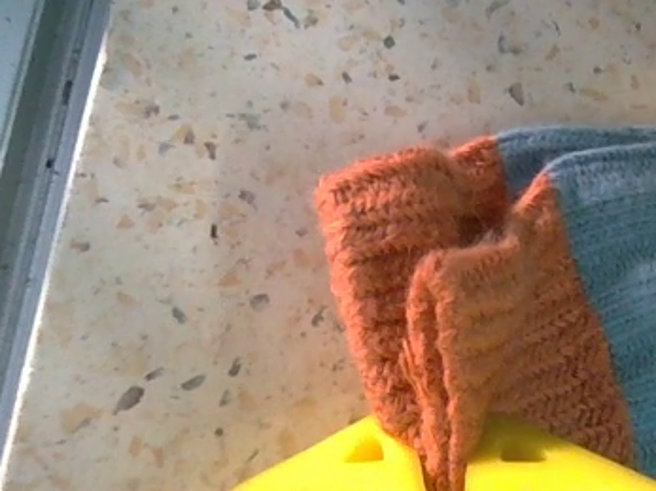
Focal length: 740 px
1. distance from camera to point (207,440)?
around 0.10 metres
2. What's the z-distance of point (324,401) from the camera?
around 0.10 metres
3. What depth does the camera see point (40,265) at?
around 0.10 metres
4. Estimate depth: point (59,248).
around 0.10 metres
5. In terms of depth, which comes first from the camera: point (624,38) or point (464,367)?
point (464,367)
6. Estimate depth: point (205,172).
around 0.11 metres
